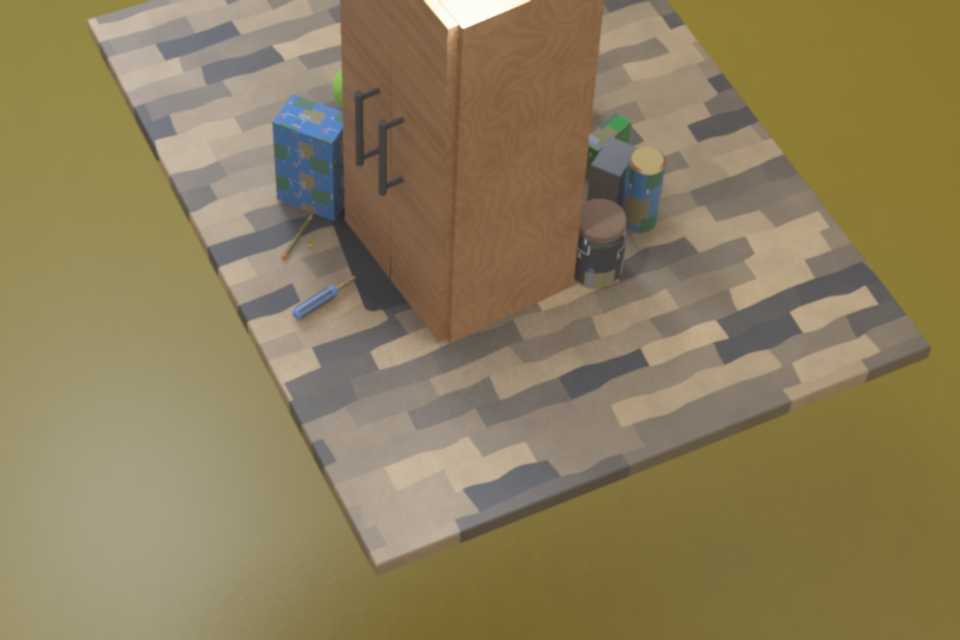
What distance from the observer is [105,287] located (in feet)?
13.56

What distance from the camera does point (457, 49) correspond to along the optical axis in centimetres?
253.2

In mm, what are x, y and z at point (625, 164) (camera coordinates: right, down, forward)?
(208, -222, 3067)

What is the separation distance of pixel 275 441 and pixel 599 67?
103.1 cm

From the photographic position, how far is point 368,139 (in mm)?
2876

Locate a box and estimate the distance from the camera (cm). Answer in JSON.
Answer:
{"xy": [610, 172], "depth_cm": 305.7}

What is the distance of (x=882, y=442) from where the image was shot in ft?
13.03

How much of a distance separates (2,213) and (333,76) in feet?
3.97

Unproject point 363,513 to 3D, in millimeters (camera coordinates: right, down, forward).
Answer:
(-152, 252, 2795)

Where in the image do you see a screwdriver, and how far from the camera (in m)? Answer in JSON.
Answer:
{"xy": [319, 299], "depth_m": 2.987}

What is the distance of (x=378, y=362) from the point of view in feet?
9.67

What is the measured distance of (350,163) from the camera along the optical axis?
9.768 feet

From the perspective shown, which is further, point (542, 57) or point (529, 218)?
point (529, 218)

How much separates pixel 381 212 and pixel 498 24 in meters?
0.49

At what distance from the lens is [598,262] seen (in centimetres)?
298.9

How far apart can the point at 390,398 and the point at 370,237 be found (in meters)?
0.26

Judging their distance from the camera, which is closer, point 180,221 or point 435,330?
point 435,330

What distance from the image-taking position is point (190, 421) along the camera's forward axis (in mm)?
3946

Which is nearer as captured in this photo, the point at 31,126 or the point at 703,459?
the point at 703,459
